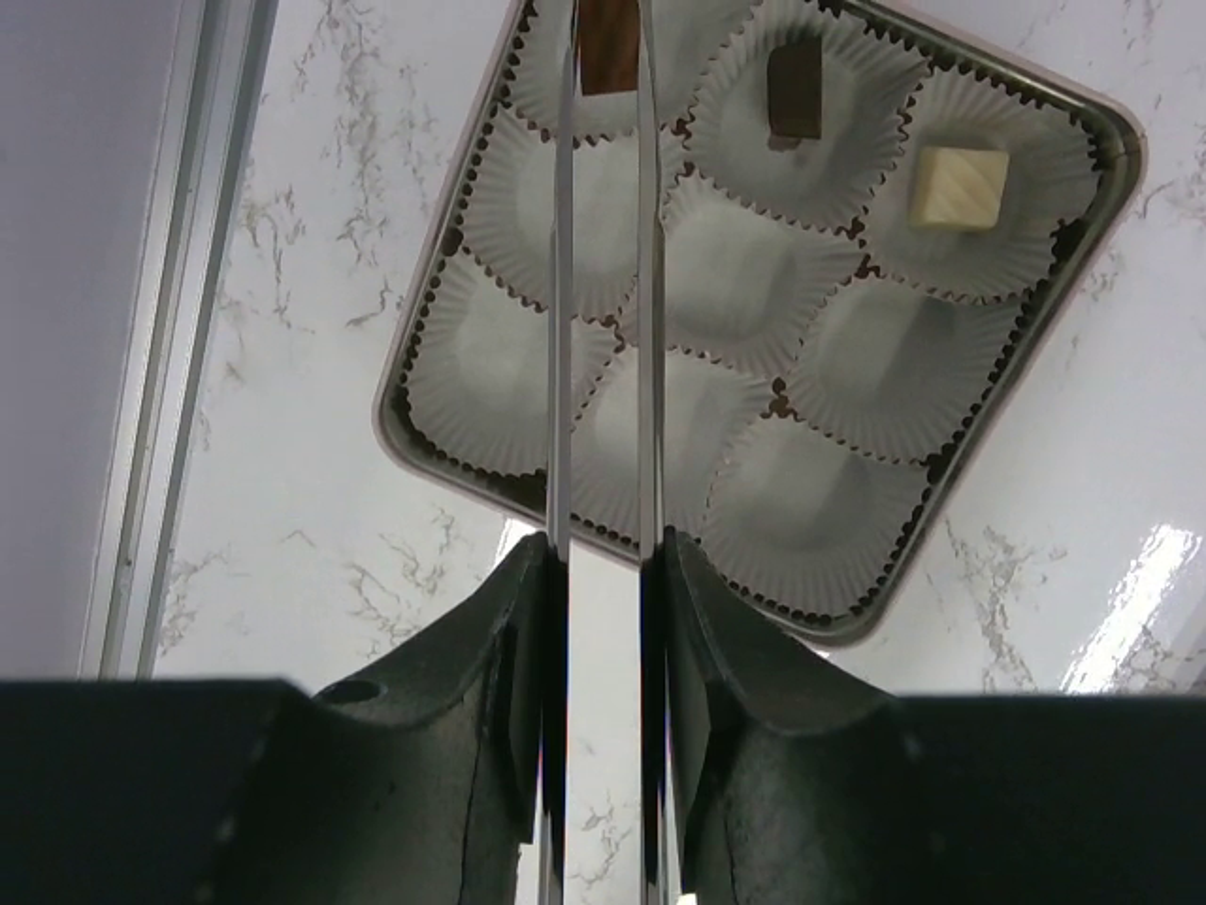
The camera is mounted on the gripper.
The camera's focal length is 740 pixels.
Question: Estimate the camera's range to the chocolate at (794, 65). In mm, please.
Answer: 229

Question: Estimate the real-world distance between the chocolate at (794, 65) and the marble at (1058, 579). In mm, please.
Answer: 217

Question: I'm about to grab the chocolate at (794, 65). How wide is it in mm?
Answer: 16

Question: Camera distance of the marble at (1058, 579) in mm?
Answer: 290

